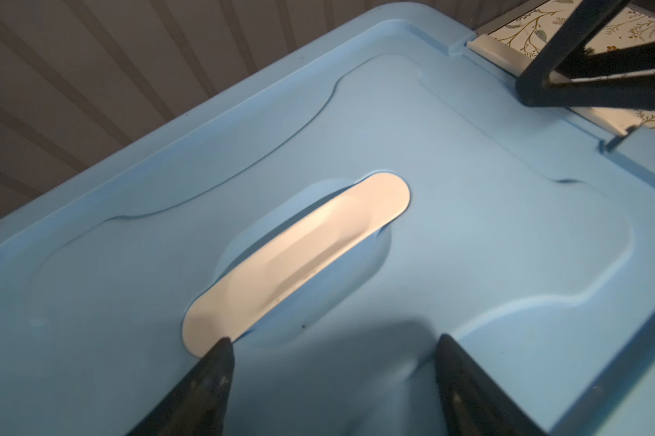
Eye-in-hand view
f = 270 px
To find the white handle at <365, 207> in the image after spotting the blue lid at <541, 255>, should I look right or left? Left
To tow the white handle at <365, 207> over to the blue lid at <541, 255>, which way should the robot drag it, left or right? Right
